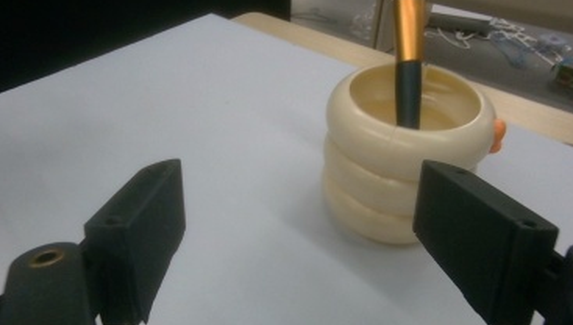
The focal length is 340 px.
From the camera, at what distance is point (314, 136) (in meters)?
0.346

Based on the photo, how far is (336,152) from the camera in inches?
9.22

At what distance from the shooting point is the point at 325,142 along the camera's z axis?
9.78 inches

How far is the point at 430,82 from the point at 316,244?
0.146 m

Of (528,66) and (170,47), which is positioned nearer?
(170,47)

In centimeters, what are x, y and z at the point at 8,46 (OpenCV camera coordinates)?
(-55.2, -23.1, 63.5)

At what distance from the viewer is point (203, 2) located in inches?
40.63

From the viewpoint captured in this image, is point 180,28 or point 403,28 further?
point 180,28

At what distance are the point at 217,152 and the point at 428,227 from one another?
25.8 centimetres

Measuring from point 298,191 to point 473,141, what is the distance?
14.2 cm

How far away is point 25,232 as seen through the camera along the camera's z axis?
26.3 centimetres

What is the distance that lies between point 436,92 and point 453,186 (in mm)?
190

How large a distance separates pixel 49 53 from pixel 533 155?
86.6cm

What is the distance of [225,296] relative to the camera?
228mm

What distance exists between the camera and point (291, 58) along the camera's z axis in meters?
0.463

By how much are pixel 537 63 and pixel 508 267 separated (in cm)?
229.0

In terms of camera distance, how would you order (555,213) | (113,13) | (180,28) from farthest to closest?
(113,13), (180,28), (555,213)

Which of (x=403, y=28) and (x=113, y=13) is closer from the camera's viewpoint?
(x=403, y=28)

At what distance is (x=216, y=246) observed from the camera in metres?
0.256

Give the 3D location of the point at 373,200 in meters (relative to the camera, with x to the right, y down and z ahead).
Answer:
(0.056, 0.025, 0.225)

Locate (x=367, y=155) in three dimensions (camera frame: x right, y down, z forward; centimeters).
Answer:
(4.8, -0.4, 20.6)

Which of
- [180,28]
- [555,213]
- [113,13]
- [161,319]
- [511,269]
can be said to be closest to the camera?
[511,269]

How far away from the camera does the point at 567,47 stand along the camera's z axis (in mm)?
1981
